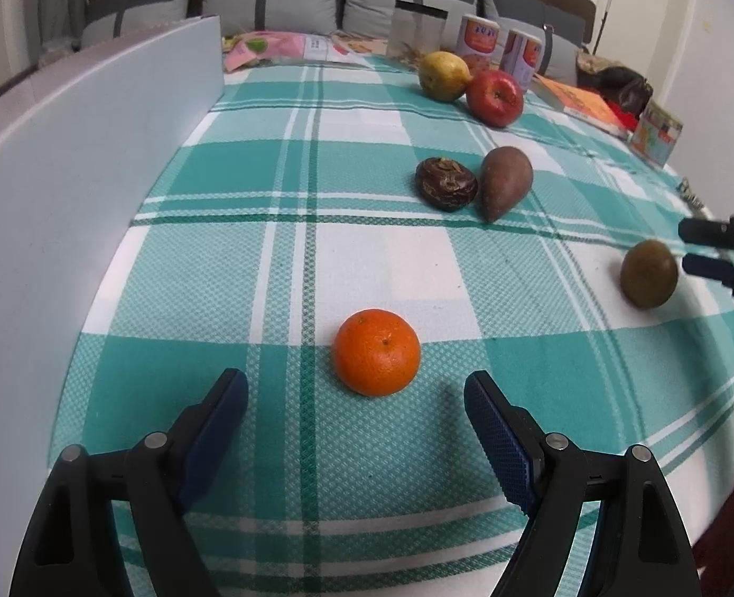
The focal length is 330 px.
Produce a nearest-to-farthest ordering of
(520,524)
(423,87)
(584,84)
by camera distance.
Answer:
(520,524), (423,87), (584,84)

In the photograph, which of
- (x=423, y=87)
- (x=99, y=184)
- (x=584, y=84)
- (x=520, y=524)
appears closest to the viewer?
(x=520, y=524)

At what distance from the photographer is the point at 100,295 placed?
0.430 feet

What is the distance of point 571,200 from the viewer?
0.799 ft

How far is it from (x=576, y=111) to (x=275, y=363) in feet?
2.093

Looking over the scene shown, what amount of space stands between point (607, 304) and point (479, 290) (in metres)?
0.101

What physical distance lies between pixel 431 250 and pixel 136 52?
0.725 ft

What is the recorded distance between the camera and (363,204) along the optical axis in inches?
7.62

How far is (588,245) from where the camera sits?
0.207m

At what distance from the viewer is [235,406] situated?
0.101 m

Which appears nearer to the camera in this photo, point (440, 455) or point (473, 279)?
point (440, 455)

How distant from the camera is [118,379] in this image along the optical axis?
10.9 cm

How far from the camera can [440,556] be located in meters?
0.089

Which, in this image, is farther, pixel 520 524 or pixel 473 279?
pixel 473 279

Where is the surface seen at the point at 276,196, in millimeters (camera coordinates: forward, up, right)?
(189, 63, -56)

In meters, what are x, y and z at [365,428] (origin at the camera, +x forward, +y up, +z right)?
(0.117, -0.049, 0.000)

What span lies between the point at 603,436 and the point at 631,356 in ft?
0.209

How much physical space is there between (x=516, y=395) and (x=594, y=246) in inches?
6.24

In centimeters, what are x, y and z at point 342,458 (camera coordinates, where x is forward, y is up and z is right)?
(10.9, -5.8, -0.9)

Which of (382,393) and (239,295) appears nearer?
(382,393)

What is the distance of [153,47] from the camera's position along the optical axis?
132 millimetres

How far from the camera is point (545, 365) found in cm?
14.1

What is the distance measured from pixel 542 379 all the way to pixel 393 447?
79 mm
